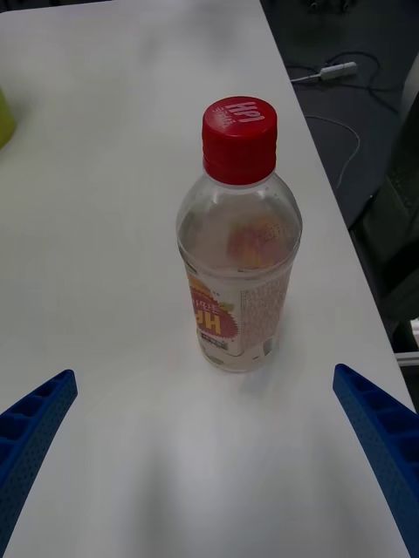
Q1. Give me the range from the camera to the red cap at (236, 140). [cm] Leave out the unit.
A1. 12.8

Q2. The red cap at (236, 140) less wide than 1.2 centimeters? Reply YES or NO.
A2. NO

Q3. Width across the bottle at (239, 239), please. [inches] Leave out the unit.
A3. 2.5

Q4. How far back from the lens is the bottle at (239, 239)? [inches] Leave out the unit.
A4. 6.3

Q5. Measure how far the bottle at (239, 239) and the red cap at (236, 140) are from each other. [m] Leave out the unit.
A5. 0.046

